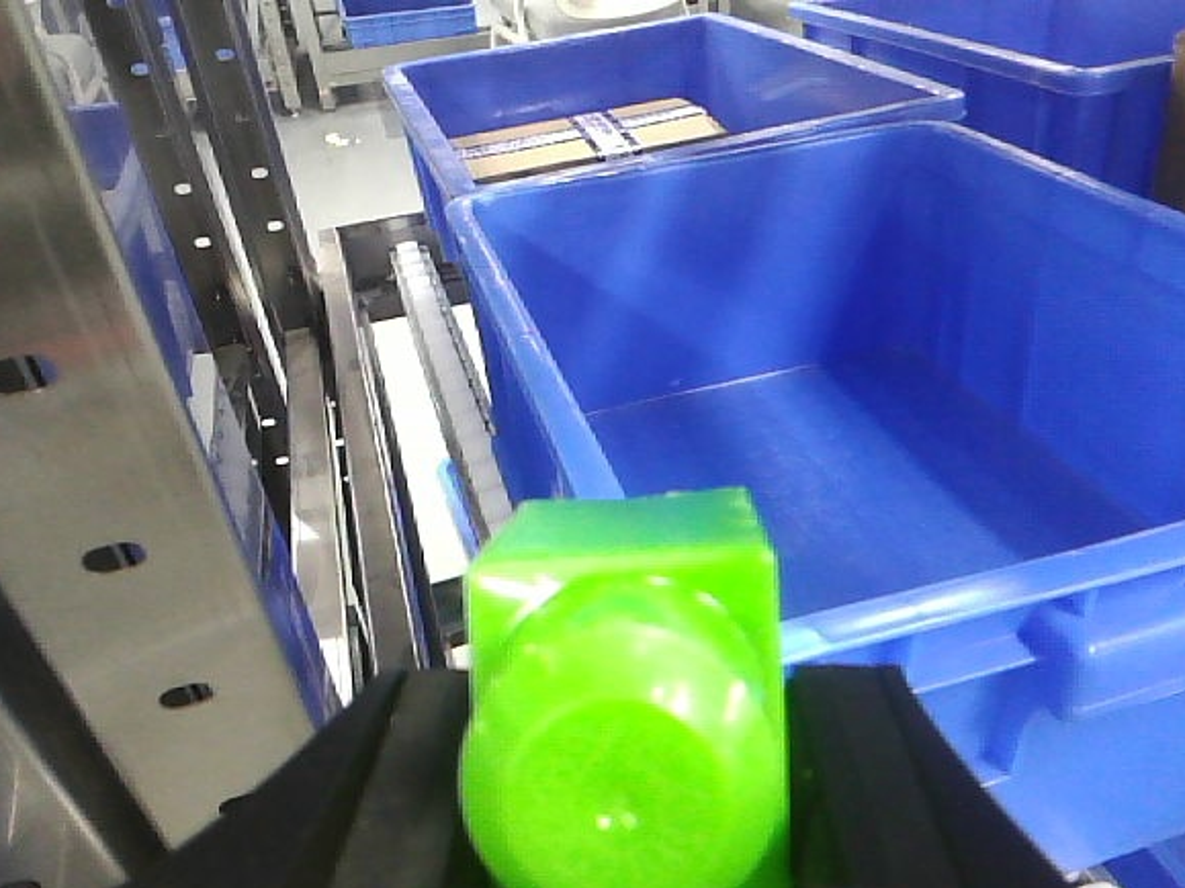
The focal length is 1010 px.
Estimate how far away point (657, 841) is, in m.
0.09
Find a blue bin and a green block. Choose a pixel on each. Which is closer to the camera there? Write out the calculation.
Blue bin: at (1014, 348), depth: about 59.1 cm
Green block: at (621, 674), depth: about 8.5 cm
Comparison: 8.5 < 59.1
Answer: green block
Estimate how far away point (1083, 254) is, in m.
0.52
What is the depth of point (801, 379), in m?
0.68
